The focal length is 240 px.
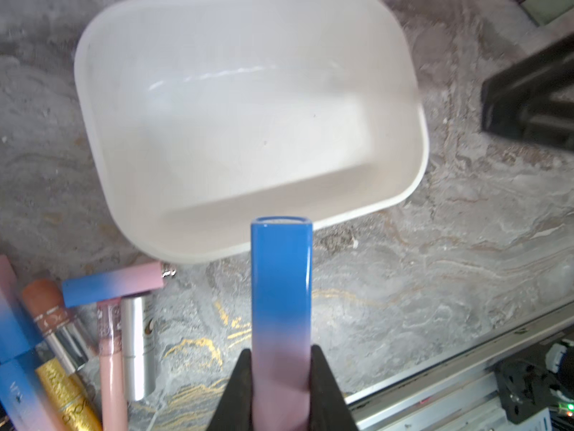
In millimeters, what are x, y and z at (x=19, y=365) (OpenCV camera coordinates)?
(-192, 101, 165)

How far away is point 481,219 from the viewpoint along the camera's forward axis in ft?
0.993

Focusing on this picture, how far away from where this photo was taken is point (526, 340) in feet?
1.010

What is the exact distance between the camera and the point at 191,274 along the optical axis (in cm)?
21.3

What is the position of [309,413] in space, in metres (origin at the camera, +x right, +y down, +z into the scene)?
(0.007, 0.058, 0.074)

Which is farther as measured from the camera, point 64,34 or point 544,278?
point 544,278

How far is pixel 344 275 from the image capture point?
25.1 centimetres

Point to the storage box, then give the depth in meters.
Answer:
(251,141), 0.229 meters

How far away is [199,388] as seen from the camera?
0.210 meters

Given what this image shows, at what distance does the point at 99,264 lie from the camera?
0.195 m

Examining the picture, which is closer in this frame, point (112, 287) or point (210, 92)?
point (112, 287)

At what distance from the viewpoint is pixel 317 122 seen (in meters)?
0.247

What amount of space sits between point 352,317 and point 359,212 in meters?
0.122

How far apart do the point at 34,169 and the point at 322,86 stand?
10.21 inches

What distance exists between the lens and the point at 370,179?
254mm

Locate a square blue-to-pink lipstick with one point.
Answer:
(281, 283)

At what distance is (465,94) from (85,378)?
1.571 feet

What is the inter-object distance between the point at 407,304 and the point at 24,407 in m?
0.340
